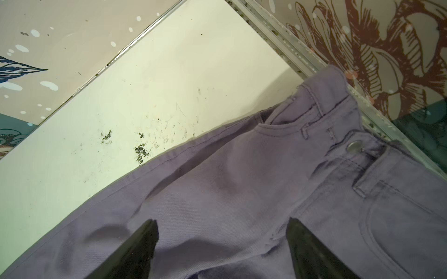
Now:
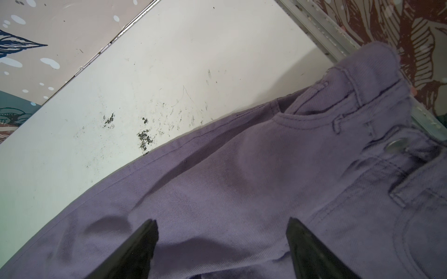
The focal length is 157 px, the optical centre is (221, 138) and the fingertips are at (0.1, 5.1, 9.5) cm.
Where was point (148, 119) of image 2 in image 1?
[144, 134]
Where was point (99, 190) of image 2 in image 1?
[99, 199]
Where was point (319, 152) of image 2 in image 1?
[293, 155]
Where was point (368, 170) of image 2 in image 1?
[336, 169]
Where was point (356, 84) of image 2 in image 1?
[316, 99]
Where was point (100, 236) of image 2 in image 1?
[100, 244]
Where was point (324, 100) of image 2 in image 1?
[293, 111]
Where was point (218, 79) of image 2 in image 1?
[207, 96]
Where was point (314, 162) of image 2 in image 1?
[289, 164]
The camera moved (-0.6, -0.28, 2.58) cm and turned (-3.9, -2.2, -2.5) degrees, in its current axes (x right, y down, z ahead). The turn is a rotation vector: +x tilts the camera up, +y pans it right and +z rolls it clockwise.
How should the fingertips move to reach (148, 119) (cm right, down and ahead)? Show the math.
Match in image 1: (144, 134)
Lens distortion: small
Without the rotation = (144, 134) rotated by (3.9, 2.2, 2.5) degrees = (151, 120)
Parallax in x = 151 − 148 = 3 px, too small to triangulate
Depth by eye ≈ 26.1 cm
Right of the camera ≈ -12.3 cm
Down from the camera ≈ -2.8 cm
From the fingertips = (right, down, depth) − fingertips = (-12.3, -2.8, 26.1) − (0.1, 5.1, 9.5) = (-12.4, -7.9, 16.6) cm
Is that point where the fingertips would close? no
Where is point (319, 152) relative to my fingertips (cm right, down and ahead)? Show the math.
Match in image 1: (293, 155)
Lens distortion: small
Without the rotation = (293, 155) rotated by (3.9, 2.2, 2.5) degrees = (299, 148)
Parallax in x = 299 − 319 = -20 px
Pixels from centre = 299 − 221 = 78 px
Depth = (focal length × move right − pixels from centre × move ahead) / parallax = (157 × (-0.6) − 78 × 2.58) / (-20) = (-94.2 − 201.24) / (-20) = -295.44 / (-20) = 14.8 cm
Right of the camera = (x − centre x) × depth / focal length = (319 − 221) × 14.8 / 157 = 9.2 cm
Down from the camera = (y − centre y) × depth / focal length = (152 − 138) × 14.8 / 157 = 1.3 cm
From the fingertips = (right, down, depth) − fingertips = (9.2, 1.3, 14.8) − (0.1, 5.1, 9.5) = (9.1, -3.8, 5.3) cm
Is that point where the fingertips would close? no
